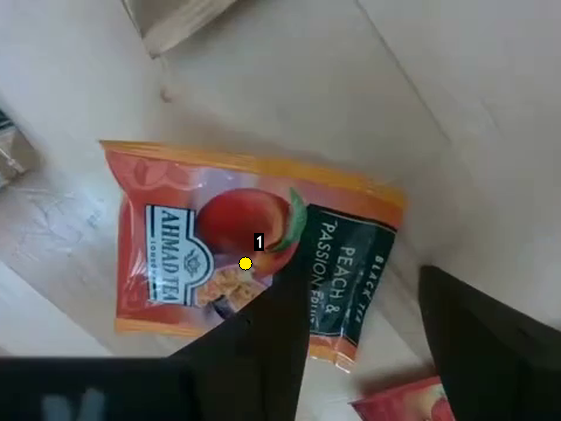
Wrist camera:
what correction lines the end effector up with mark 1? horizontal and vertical It needs 3.4 centimetres to the left and 0.6 centimetres up.
